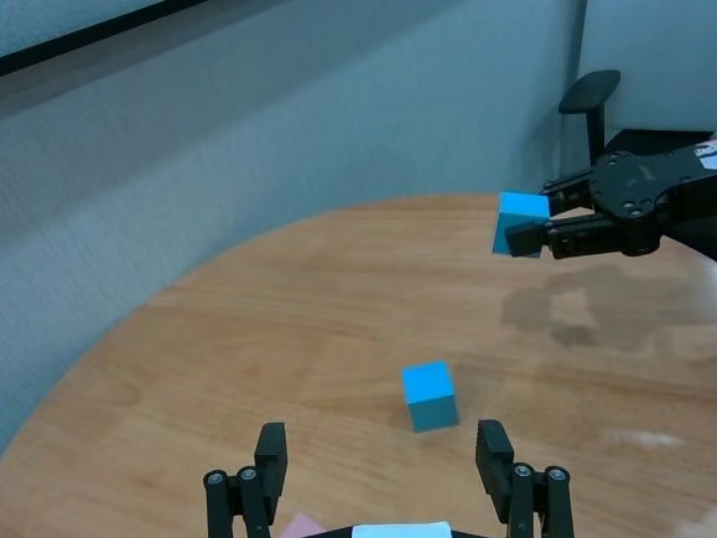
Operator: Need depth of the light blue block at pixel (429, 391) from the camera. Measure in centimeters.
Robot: 30.3
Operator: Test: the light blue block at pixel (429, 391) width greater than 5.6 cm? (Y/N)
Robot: N.
